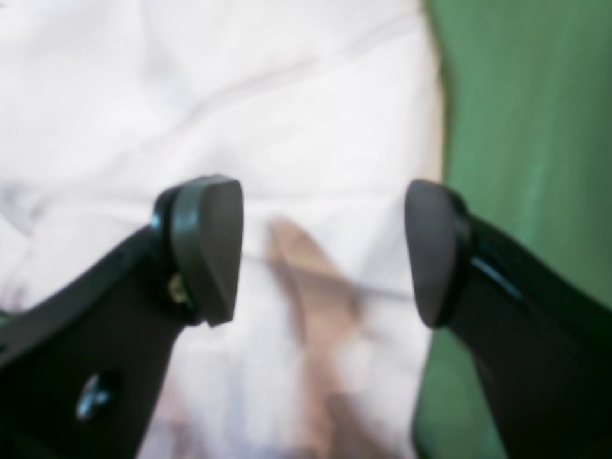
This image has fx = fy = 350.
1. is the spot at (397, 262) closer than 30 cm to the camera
Yes
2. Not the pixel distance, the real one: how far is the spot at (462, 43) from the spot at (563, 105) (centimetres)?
The distance is about 4.4 cm.
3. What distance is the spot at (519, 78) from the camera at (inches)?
About 5.0 in.
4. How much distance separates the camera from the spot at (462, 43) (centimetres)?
Around 13.1 cm.
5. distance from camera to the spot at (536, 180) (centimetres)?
12.4 cm or so.
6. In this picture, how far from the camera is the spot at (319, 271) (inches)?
5.5 in from the camera.
